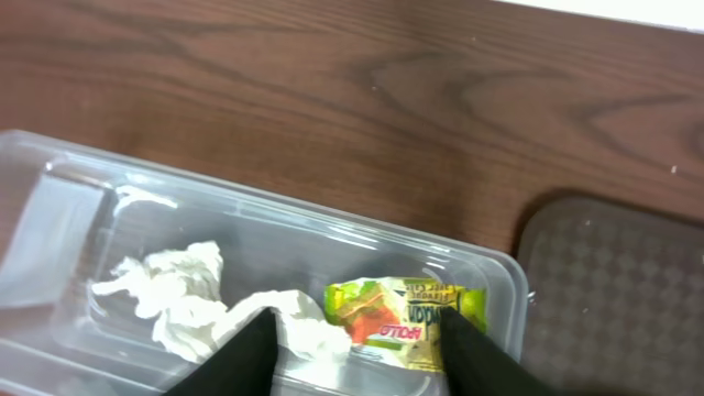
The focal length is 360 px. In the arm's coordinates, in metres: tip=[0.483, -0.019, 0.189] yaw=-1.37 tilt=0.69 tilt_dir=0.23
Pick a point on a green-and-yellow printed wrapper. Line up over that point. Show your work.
Green-and-yellow printed wrapper: pixel (398, 315)
Going straight down, the gripper lands at: (357, 299)
Gap right in the image ≈ 0.027 m
Gap up in the image ≈ -0.009 m
Image right, in the arm's axes = (cos(yaw), sin(yaw)) = (cos(-1.37), sin(-1.37)) = (0.199, -0.980)
Image up, in the arm's axes = (-sin(yaw), cos(yaw)) = (0.980, 0.199)
Move = gap right × image right + gap up × image up = 0.027 × (0.199, -0.980) + (-0.009) × (0.980, 0.199) = (-0.003, -0.028) m
Target = tip + move = (0.483, -0.019) + (-0.003, -0.028) = (0.480, -0.047) m
Distance to move = √((-0.003)² + (-0.028)²) = 0.028 m
Lined up before the move (within 0.02 m)? 0.028 ≥ 0.02, so no
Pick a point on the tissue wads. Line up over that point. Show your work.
Tissue wads: pixel (180, 297)
Going straight down, the gripper lands at: (357, 299)
Gap right in the image ≈ -0.121 m
Gap up in the image ≈ 0.000 m
Image right, in the arm's axes = (cos(yaw), sin(yaw)) = (cos(-1.37), sin(-1.37)) = (0.199, -0.980)
Image up, in the arm's axes = (-sin(yaw), cos(yaw)) = (0.980, 0.199)
Move = gap right × image right + gap up × image up = -0.121 × (0.199, -0.980) + 0.000 × (0.980, 0.199) = (-0.024, 0.119) m
Target = tip + move = (0.483, -0.019) + (-0.024, 0.119) = (0.459, 0.100) m
Distance to move = √((-0.024)² + 0.119²) = 0.121 m
Lined up before the move (within 0.02 m)? 0.121 ≥ 0.02, so no
